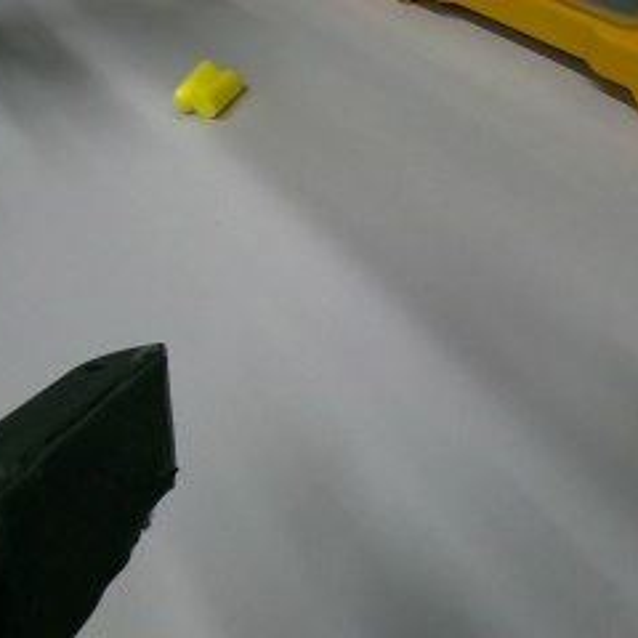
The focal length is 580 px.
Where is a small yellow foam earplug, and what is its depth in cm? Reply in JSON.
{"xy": [211, 86], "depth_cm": 24.4}
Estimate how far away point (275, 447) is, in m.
0.152
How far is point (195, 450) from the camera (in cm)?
15.3
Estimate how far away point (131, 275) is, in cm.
19.5
